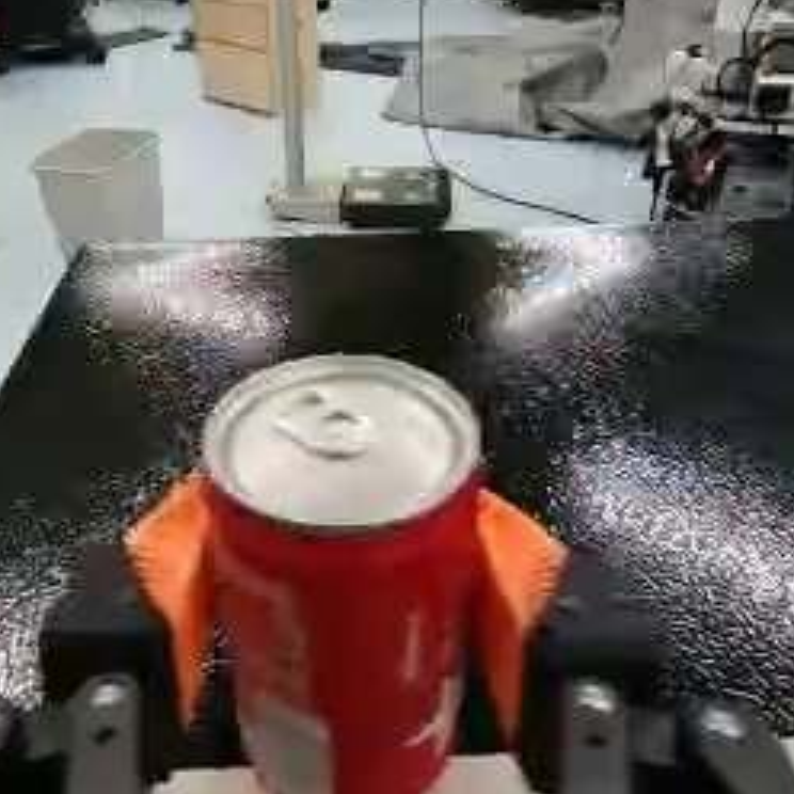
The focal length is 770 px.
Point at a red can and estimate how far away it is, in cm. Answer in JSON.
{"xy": [340, 459], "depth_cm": 15.3}
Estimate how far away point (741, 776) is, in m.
0.11
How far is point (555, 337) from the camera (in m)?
0.38
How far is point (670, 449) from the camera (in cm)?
30.8
